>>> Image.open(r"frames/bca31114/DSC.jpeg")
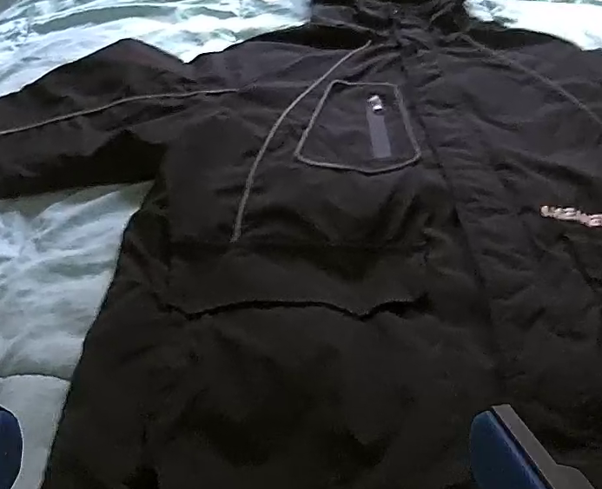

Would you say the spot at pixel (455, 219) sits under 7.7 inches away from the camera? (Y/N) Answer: N.
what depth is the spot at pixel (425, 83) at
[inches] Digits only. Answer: 21
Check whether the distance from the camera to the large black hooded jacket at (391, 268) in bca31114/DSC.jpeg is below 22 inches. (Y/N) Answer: Y.
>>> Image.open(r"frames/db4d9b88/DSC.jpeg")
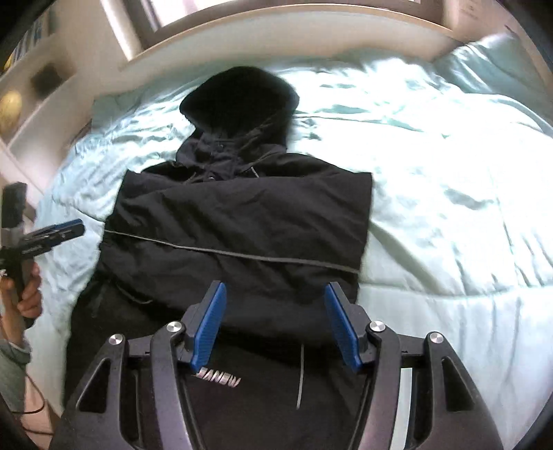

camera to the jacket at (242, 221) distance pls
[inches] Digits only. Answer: 11
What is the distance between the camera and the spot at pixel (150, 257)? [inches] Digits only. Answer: 11
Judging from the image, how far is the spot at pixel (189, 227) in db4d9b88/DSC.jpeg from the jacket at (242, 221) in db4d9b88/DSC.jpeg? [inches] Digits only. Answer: 3
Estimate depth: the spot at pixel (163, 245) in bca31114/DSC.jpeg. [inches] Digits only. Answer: 15
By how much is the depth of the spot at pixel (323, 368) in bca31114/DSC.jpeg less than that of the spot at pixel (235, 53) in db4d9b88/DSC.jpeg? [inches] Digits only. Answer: 9
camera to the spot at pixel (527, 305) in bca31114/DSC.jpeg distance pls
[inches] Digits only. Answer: 13
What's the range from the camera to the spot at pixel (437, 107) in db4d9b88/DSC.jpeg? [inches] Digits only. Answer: 13
